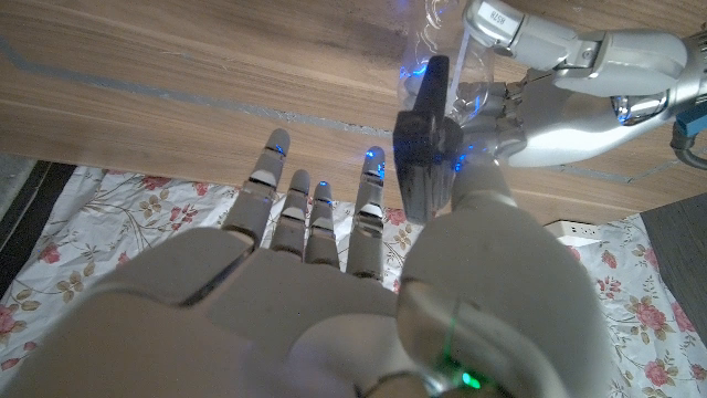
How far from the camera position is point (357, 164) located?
481 mm

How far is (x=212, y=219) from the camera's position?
547 mm

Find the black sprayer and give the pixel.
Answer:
(425, 132)

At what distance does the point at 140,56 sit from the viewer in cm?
29.5

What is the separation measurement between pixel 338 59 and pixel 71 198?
63.0cm

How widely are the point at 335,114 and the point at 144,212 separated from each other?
471 millimetres

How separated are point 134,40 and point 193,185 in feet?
1.10

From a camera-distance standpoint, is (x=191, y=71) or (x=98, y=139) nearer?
(x=191, y=71)

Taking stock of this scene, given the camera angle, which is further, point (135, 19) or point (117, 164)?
point (117, 164)

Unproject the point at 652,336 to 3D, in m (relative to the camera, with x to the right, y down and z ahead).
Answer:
(0.784, 0.318, 0.659)

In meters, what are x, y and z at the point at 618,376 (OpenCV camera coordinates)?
(0.671, 0.402, 0.637)

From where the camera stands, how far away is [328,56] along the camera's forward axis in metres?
0.29

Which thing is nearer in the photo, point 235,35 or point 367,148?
point 235,35

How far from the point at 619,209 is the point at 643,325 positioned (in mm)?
309

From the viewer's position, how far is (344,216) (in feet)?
2.04

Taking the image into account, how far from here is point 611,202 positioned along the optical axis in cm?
60.5

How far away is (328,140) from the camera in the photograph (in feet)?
1.39

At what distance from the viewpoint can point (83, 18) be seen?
10.18 inches
